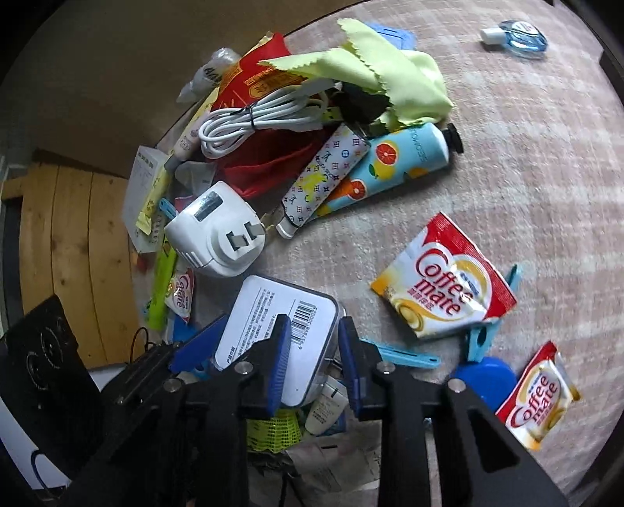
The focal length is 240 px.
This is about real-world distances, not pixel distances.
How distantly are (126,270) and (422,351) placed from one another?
1.537 feet

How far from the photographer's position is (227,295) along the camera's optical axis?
0.657 feet

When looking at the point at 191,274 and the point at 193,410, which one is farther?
the point at 191,274

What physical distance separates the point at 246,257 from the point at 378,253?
7.5 centimetres

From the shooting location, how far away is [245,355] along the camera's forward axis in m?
0.090

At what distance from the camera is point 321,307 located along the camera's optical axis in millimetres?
124

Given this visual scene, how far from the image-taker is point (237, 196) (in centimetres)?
13.6

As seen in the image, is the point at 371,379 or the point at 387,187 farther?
the point at 387,187

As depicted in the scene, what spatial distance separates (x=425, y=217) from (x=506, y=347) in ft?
0.292

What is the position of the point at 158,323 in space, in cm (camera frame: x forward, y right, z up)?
(25.4, -19.5, -8.1)

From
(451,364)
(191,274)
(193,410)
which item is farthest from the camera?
(191,274)

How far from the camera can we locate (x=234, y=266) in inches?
5.21

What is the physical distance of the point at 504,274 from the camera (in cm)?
9.6

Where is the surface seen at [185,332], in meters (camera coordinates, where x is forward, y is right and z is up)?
(0.228, -0.137, -0.078)

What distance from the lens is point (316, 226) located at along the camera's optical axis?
0.500 ft

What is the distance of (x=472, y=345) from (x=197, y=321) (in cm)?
24.4

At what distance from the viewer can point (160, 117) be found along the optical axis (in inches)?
9.13

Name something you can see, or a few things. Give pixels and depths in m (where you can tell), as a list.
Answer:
- blue clip [406,357]: 0.117 m
- white plug adapter [218,230]: 0.120 m
- checked tablecloth [527,176]
